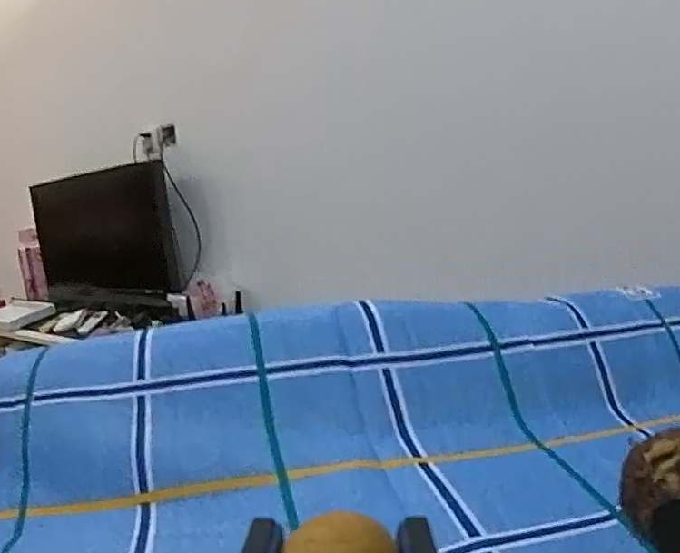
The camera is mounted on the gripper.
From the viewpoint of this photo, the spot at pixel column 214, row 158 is 1.71 m away.
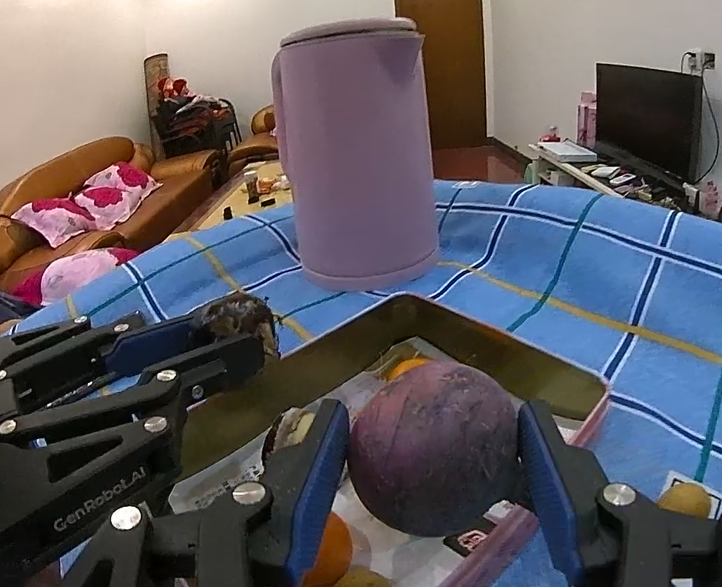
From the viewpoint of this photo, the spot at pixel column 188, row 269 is 0.42 m away.
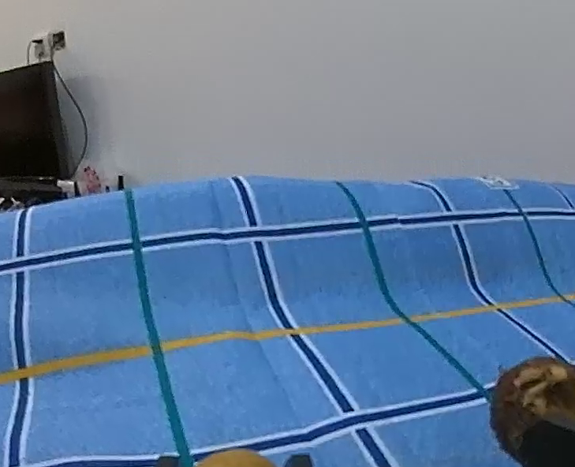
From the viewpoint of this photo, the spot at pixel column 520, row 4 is 1.03 m away.
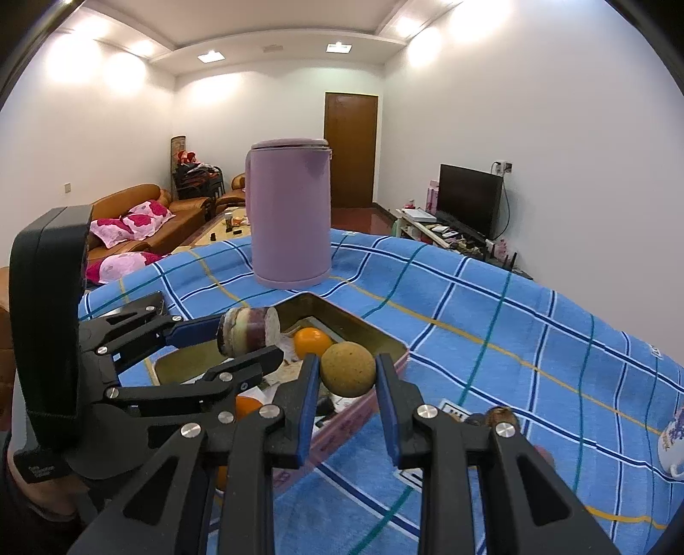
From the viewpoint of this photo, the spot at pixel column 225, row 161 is 3.58 m away.
